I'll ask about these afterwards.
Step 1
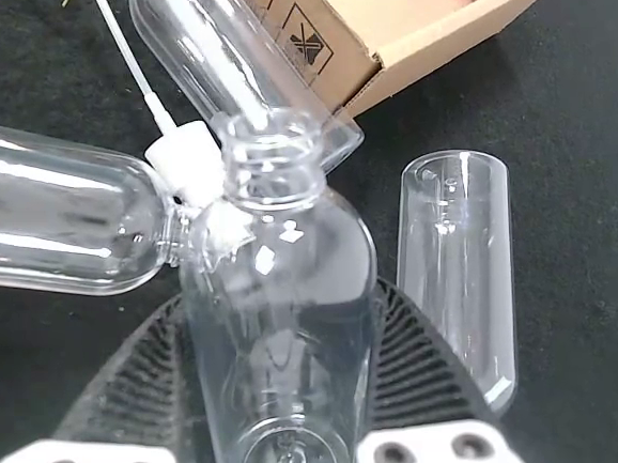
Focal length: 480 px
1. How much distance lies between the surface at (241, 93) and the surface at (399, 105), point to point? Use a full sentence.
The distance from the surface at (241, 93) to the surface at (399, 105) is 9.2 cm.
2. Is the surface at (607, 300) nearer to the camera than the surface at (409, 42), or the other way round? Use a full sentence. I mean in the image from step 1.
Between the surface at (607, 300) and the surface at (409, 42), the nearer to the camera turns out to be the surface at (409, 42).
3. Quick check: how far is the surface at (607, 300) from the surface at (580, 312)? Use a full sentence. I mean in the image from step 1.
The surface at (580, 312) lies at a distance from the surface at (607, 300) of about 2.1 cm.
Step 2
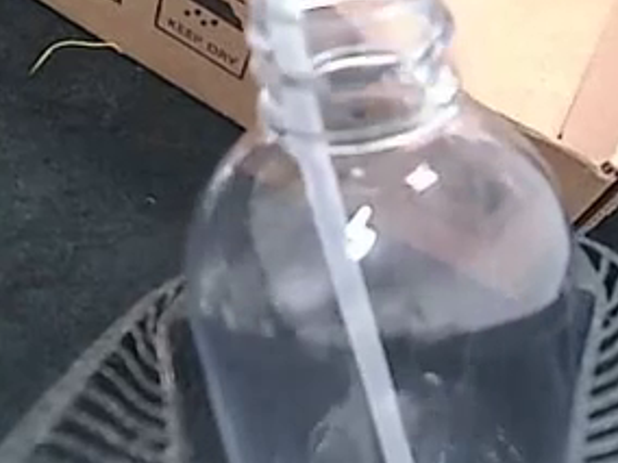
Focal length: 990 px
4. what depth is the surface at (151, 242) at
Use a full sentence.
In this image, the depth of the surface at (151, 242) is roughly 20.7 cm.
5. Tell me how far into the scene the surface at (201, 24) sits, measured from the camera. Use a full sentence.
The camera sees the surface at (201, 24) at a depth of 19.9 cm.
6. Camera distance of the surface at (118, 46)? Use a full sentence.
The camera depth at the surface at (118, 46) is 22.1 cm.
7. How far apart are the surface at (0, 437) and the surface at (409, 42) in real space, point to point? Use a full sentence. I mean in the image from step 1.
The distance separating the surface at (0, 437) and the surface at (409, 42) is roughly 16.5 cm.
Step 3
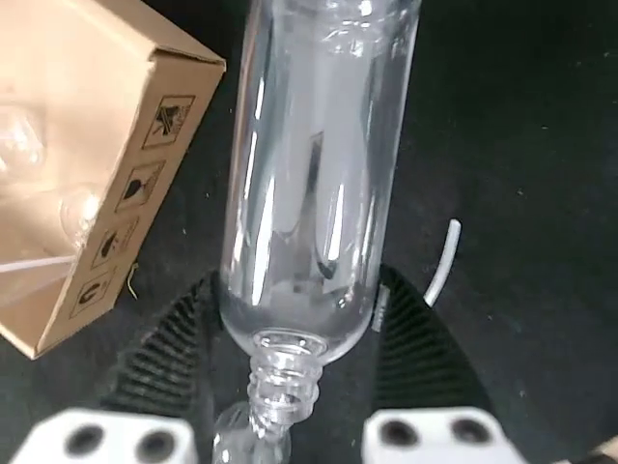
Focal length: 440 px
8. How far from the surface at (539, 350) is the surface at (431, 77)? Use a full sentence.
The distance of the surface at (431, 77) from the surface at (539, 350) is about 11.8 cm.
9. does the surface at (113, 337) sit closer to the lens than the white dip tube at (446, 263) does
nope
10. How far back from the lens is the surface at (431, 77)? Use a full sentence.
From where the picture was taken, the surface at (431, 77) is about 16.5 cm away.
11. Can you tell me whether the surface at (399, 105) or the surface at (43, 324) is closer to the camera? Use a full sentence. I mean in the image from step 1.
Between the surface at (399, 105) and the surface at (43, 324), the one closer to the camera is the surface at (43, 324).
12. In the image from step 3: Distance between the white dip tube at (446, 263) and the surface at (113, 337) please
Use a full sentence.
The direct distance between the white dip tube at (446, 263) and the surface at (113, 337) works out to 19.3 cm.
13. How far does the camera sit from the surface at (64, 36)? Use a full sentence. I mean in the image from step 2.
In camera coordinates, the surface at (64, 36) has a depth of 22.3 cm.
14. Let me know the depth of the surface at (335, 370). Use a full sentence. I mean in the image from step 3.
The surface at (335, 370) appears at a camera distance of 21.6 cm.
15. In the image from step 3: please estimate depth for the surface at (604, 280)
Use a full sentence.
The surface at (604, 280) is at a depth of 16.5 cm.
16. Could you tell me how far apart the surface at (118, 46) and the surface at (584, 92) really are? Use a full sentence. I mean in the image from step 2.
In the real scene, the surface at (118, 46) and the surface at (584, 92) are separated by 11.3 cm, point to point.
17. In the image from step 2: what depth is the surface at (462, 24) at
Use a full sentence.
The surface at (462, 24) has a depth from the camera of 25.4 cm.
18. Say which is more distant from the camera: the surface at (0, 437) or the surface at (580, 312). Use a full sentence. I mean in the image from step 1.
Comparing how far the surface at (0, 437) and the surface at (580, 312) are from the camera, the farther is the surface at (580, 312).
